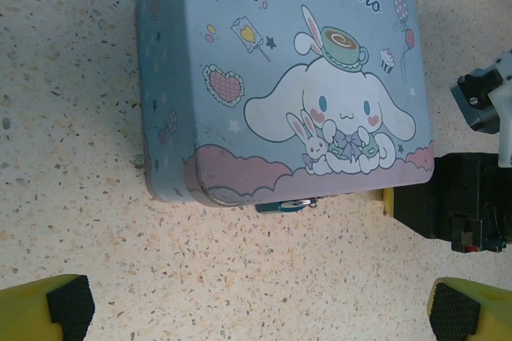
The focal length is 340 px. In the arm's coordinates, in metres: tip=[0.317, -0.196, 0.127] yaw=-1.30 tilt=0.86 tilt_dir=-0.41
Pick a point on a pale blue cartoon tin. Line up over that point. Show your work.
Pale blue cartoon tin: at (297, 88)
Going straight down, the gripper lands at: (134, 257)
Error right in the picture ≈ 0.050 m
Error up in the picture ≈ 0.083 m
Picture right, in the arm's axes = (cos(yaw), sin(yaw)) = (cos(-1.30), sin(-1.30)) = (0.267, -0.964)
Picture up, in the arm's axes = (-sin(yaw), cos(yaw)) = (0.964, 0.267)
Move = error right × picture right + error up × picture up = 0.050 × (0.267, -0.964) + 0.083 × (0.964, 0.267) = (0.093, -0.026) m
New position = tip + move = (0.317, -0.196) + (0.093, -0.026) = (0.410, -0.222) m
Length of the move = √(0.093² + (-0.026)²) = 0.097 m
Already lined up (within 0.02 m)? 0.097 ≥ 0.02, so no
